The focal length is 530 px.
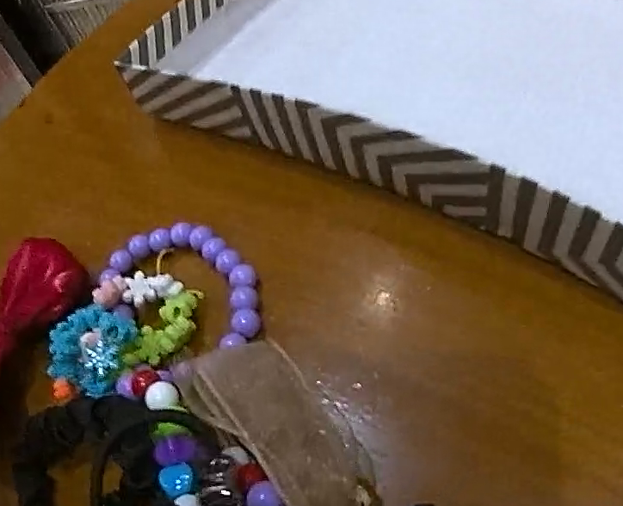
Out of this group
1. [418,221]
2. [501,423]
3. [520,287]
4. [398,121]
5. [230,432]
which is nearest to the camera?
[230,432]

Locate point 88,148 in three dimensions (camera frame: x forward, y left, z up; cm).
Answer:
(26.4, 11.7, 6.1)

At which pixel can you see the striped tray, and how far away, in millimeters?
(399, 153), 174 millimeters

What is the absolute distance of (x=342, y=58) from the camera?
10.01 inches

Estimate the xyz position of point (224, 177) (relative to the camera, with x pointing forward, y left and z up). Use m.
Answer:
(0.224, 0.037, 0.033)

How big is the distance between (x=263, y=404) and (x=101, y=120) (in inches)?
8.54

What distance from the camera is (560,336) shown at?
15.7cm

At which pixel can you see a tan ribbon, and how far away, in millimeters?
(287, 420), 126 millimeters

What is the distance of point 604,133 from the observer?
0.660ft

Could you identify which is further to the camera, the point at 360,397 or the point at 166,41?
the point at 166,41

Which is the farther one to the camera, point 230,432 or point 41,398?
point 41,398

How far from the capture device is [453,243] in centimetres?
18.3

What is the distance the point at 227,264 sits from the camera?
18.7 centimetres

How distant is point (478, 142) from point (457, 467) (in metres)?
0.130

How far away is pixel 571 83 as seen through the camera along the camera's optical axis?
0.727 feet

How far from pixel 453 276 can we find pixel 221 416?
9.3cm

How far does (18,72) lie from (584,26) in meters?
1.375

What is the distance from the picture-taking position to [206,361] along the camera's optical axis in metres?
0.135

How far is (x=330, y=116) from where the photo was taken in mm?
179

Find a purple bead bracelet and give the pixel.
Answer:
(193, 282)

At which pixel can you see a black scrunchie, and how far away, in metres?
(55, 480), 0.158 metres
